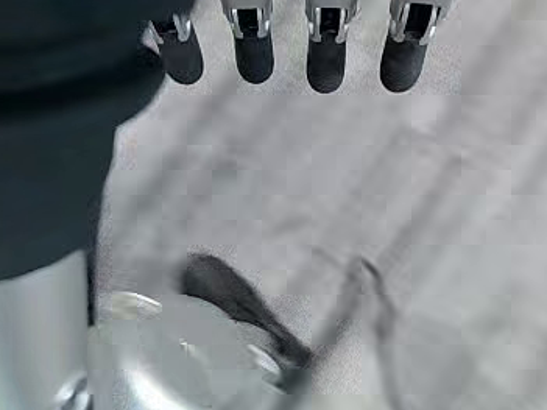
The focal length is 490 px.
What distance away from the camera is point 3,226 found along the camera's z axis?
0.070m

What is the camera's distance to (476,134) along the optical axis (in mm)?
553

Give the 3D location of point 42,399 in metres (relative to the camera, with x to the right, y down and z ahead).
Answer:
(-0.053, 0.045, 0.117)

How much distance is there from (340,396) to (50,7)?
537 mm

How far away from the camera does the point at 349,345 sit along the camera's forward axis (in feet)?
1.764

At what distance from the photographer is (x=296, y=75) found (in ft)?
1.946

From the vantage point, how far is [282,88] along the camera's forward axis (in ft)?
1.946

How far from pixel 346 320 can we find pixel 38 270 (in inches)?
19.27

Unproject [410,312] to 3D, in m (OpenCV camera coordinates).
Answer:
(0.151, 0.117, 0.535)

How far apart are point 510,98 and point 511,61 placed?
46mm

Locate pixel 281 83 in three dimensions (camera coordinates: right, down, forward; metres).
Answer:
(0.011, -0.148, 0.594)

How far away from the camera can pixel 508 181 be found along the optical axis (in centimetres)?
54.0

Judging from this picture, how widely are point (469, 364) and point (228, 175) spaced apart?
338 mm

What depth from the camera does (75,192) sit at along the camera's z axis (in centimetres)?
7.4

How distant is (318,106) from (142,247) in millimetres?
267

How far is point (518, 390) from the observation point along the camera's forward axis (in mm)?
514

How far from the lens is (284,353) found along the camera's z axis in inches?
21.43

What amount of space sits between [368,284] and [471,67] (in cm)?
27.9
